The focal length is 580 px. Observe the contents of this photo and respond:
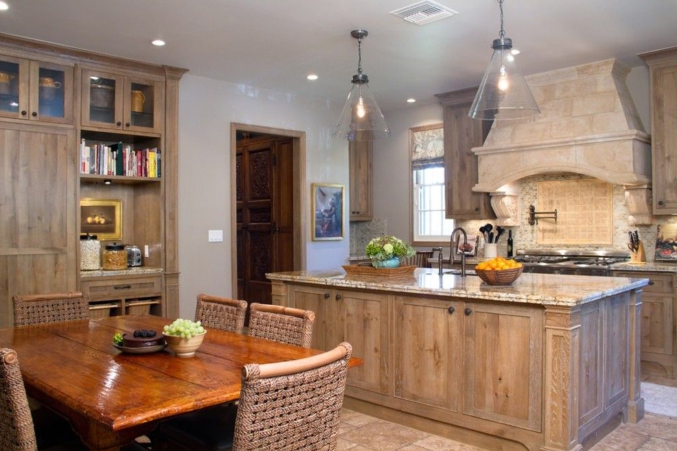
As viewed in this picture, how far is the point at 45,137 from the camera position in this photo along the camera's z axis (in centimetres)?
465

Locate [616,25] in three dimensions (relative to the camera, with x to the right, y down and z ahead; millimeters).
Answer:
(2067, -1492, 4343)

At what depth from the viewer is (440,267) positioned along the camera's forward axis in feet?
13.6

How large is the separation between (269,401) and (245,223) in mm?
5917

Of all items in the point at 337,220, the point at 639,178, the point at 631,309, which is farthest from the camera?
the point at 337,220

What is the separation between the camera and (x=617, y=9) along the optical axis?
4.03 meters

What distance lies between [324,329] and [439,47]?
250 centimetres

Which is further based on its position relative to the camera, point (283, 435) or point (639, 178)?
point (639, 178)

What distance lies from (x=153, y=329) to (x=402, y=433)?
5.41 feet

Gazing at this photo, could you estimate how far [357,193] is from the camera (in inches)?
293

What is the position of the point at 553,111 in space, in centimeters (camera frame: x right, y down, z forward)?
(206, -109, 560)

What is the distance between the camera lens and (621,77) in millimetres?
5414

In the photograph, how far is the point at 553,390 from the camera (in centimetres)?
295

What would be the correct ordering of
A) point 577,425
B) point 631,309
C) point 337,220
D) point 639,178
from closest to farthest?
point 577,425, point 631,309, point 639,178, point 337,220

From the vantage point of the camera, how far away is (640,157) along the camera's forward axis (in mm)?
5136

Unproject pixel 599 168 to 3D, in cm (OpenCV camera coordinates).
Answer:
(233, -51, 521)

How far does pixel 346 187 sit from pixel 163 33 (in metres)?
3.10

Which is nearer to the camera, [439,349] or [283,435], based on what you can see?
[283,435]

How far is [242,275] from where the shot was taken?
735 centimetres

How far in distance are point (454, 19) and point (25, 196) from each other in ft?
11.6

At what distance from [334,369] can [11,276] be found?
12.2 ft

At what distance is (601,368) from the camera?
3.33 m

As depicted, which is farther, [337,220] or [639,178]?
[337,220]
